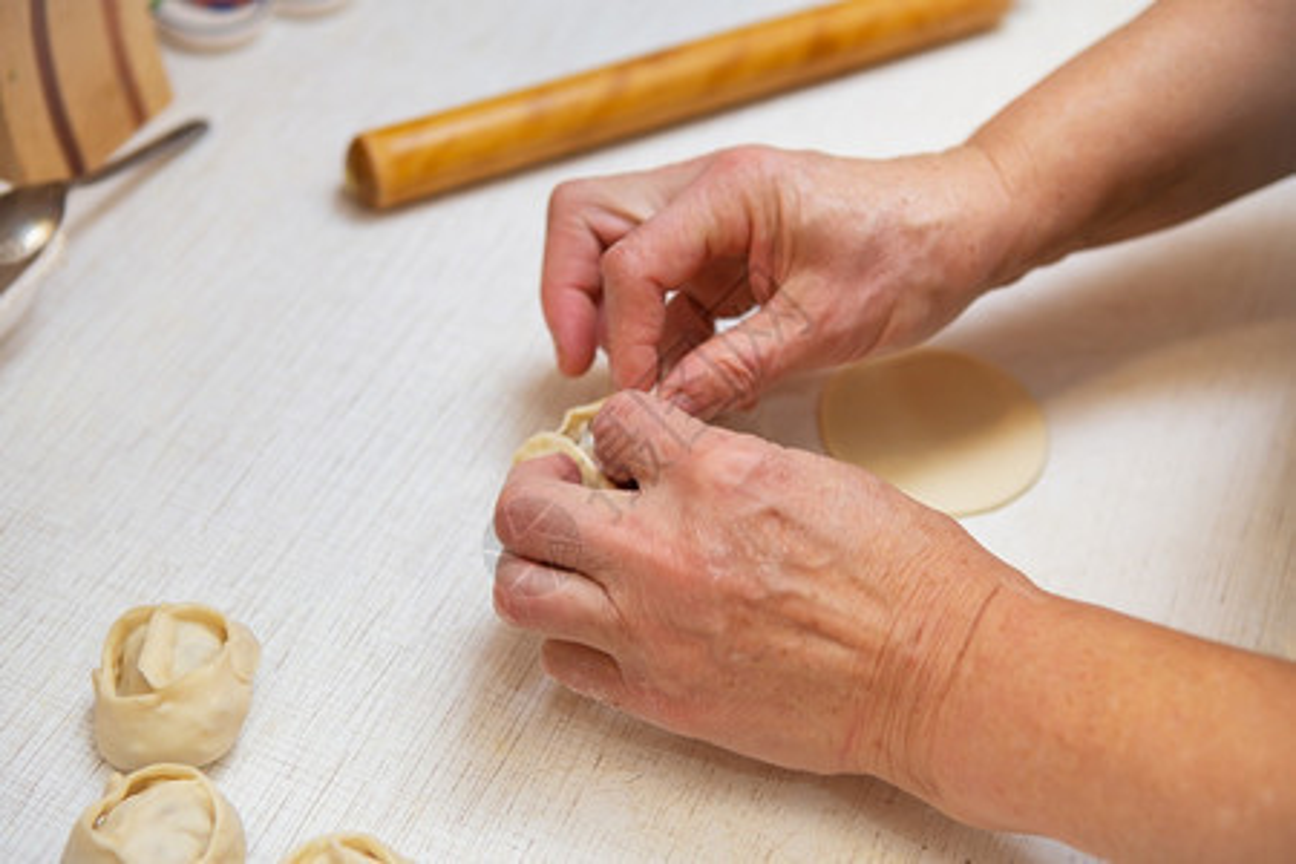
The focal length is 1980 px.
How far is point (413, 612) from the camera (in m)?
0.661
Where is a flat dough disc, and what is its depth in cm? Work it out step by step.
Pixel: (937, 427)
Opposite edges: (822, 398), (1044, 456)
Size in pixels = √((1044 − 822)² + (456 − 398)²) = 229 px
Actual size ≈ 8.3 cm
Depth = focal length × actual size ÷ size in pixels = 1980 × 8.3 ÷ 229 = 71.8 cm
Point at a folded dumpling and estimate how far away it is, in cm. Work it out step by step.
Pixel: (174, 686)
Opposite edges: (108, 758), (228, 620)
Size in pixels = √((228 − 108)² + (758 − 620)²) = 183 px
Actual size ≈ 5.6 cm
Depth = focal length × actual size ÷ size in pixels = 1980 × 5.6 ÷ 183 = 60.6 cm
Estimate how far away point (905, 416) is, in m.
0.722
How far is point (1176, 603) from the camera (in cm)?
67.9
